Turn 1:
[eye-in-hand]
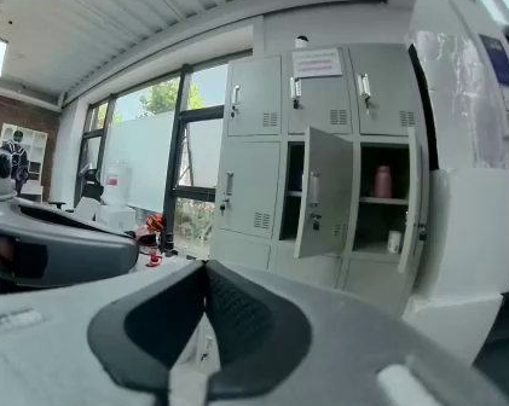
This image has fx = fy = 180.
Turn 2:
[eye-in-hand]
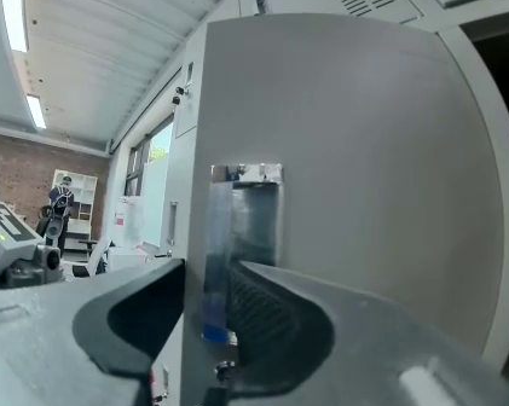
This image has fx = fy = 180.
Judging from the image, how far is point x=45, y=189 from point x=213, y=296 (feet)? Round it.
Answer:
17 feet
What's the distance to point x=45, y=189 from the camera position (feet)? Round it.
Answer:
8 feet
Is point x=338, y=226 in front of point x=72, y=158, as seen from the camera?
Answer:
Yes
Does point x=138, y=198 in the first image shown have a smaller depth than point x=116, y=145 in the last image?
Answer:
Yes
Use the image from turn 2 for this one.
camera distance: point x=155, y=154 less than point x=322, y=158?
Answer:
No
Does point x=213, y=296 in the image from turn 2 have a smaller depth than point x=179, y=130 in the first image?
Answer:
Yes
